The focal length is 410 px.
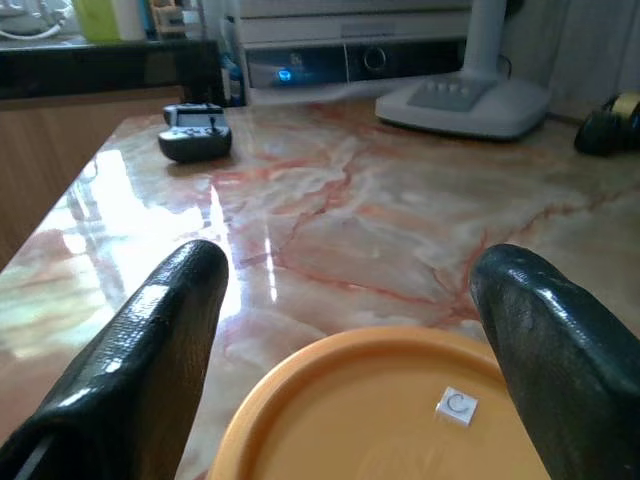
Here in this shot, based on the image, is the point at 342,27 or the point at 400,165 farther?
the point at 342,27

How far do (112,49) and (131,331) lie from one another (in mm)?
1000

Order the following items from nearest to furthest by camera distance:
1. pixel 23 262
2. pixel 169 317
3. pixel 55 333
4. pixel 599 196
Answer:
1. pixel 169 317
2. pixel 55 333
3. pixel 23 262
4. pixel 599 196

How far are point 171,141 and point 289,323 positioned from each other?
0.341m

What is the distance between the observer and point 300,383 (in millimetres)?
155

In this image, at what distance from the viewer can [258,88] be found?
89.8cm

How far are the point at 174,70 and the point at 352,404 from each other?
94.6 centimetres

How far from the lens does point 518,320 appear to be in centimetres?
8.0

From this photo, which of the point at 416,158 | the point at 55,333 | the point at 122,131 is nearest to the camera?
the point at 55,333

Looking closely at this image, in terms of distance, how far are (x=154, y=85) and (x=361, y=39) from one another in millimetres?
474

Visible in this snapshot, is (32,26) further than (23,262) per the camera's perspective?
Yes

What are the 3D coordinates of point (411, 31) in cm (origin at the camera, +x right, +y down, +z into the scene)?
(18.6, -44.1, 88.3)

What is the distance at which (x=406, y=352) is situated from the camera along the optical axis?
168mm

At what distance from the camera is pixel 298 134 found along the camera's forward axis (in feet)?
2.001

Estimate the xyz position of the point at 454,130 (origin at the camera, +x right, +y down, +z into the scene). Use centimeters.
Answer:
(18.0, -14.6, 56.9)

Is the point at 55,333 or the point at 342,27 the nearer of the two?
the point at 55,333

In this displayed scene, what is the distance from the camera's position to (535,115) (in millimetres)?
581

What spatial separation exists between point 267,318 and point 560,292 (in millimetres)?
205

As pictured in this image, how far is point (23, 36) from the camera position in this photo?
1.043 meters

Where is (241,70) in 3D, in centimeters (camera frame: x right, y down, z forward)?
(-18.8, -36.7, 90.8)

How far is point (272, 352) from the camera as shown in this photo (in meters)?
0.232

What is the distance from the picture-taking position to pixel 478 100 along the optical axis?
0.578 m

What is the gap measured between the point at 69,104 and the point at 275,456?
1009 millimetres
